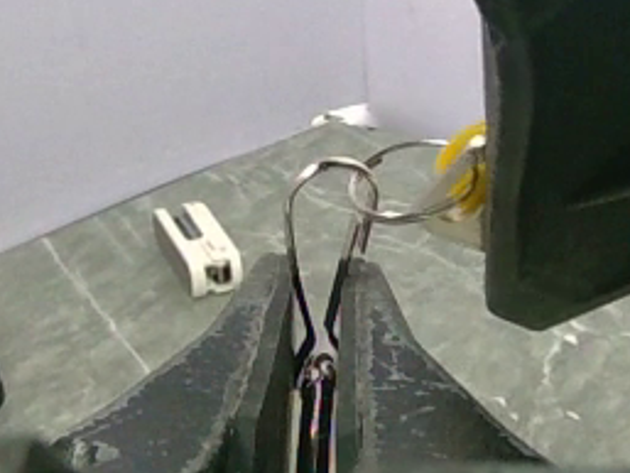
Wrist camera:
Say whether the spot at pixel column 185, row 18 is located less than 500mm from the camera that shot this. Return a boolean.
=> false
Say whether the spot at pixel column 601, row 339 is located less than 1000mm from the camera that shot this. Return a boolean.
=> true
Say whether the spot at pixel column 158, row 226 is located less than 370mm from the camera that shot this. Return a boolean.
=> false
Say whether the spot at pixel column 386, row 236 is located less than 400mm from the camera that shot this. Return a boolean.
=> false
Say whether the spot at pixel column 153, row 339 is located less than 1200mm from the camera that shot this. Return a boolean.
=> true
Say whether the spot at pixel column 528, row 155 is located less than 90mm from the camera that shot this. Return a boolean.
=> false
